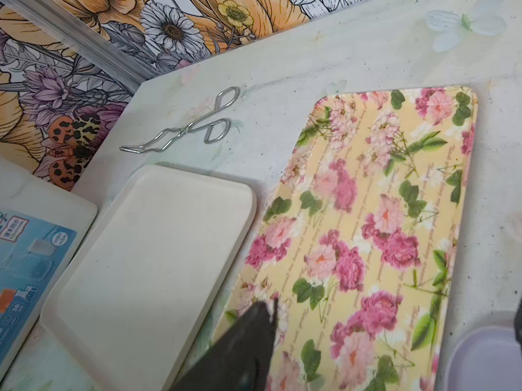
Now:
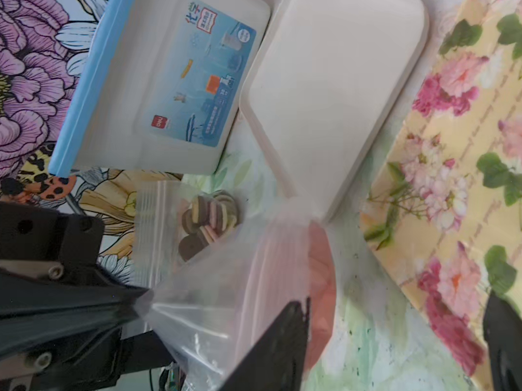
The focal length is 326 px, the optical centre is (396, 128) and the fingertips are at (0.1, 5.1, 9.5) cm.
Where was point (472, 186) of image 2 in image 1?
[290, 306]
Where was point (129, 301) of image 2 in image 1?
out of view
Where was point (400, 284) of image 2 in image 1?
out of view
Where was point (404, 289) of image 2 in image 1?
out of view
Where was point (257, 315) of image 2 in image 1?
out of view
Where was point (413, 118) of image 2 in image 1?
[246, 271]
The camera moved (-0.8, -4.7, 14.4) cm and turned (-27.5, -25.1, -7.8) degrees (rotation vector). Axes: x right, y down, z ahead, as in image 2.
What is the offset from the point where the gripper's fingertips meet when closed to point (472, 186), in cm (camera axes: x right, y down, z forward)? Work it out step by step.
Same point in image 1: (290, 306)
Lens distortion: small, but non-square pixels can throw off triangulation
Depth by eye ≈ 20.6 cm
Right of the camera ≈ 4.8 cm
Down from the camera ≈ 3.4 cm
Offset = (right, down, depth) - fingertips = (4.8, 3.4, 20.6) - (0.1, 5.1, 9.5) = (4.7, -1.7, 11.1) cm
If I closed now, would that point be between the fingertips? no
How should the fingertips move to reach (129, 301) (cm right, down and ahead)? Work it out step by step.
Same point in image 1: out of view, so can't triangulate
Depth by eye ≈ 13.9 cm
Right of the camera ≈ -11.4 cm
Down from the camera ≈ 6.9 cm
Offset = (right, down, depth) - fingertips = (-11.4, 6.9, 13.9) - (0.1, 5.1, 9.5) = (-11.5, 1.8, 4.4) cm
If I closed now, would that point be between the fingertips? no
